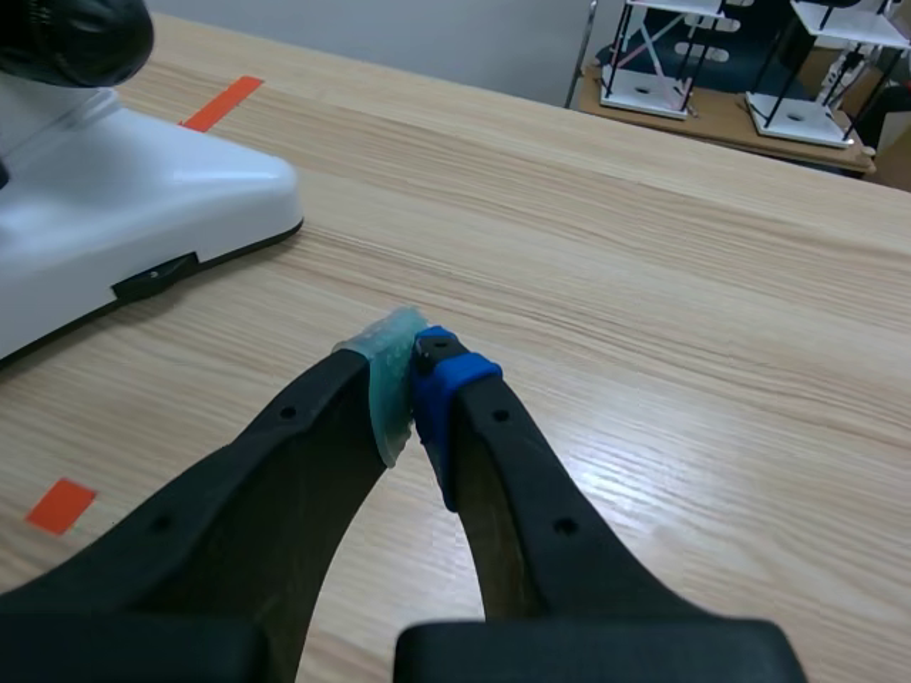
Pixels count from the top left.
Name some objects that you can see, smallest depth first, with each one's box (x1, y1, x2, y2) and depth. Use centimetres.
1. red tape strip: [26, 478, 97, 535]; 22.5 cm
2. white microscope: [0, 0, 303, 366]; 25.7 cm
3. red tape strip: [181, 75, 263, 132]; 43.1 cm
4. white metal rack: [746, 0, 911, 148]; 97.5 cm
5. white metal rack: [601, 0, 725, 120]; 100.2 cm

